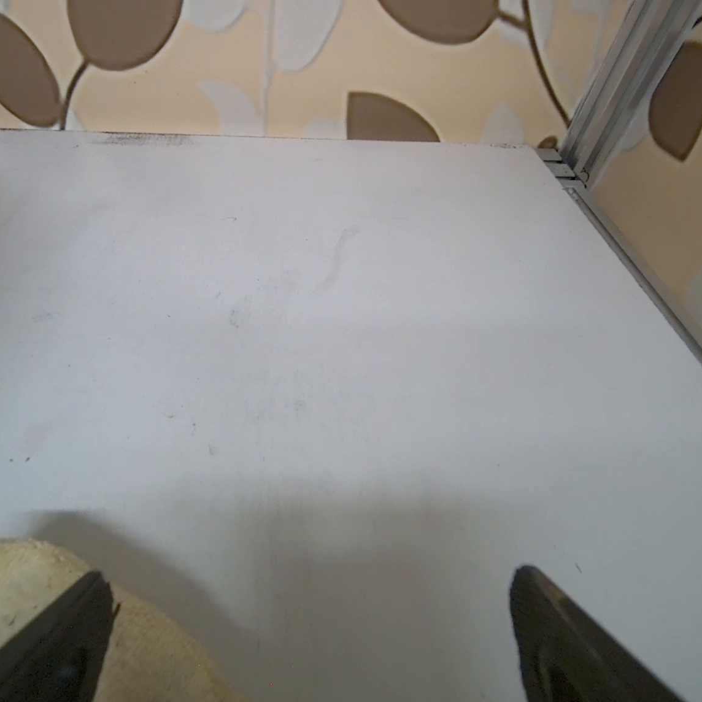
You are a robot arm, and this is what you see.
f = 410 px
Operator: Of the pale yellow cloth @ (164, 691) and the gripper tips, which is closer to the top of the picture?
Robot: the gripper tips
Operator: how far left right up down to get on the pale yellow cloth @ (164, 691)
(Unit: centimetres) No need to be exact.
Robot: 4 centimeters left / 4 centimeters down
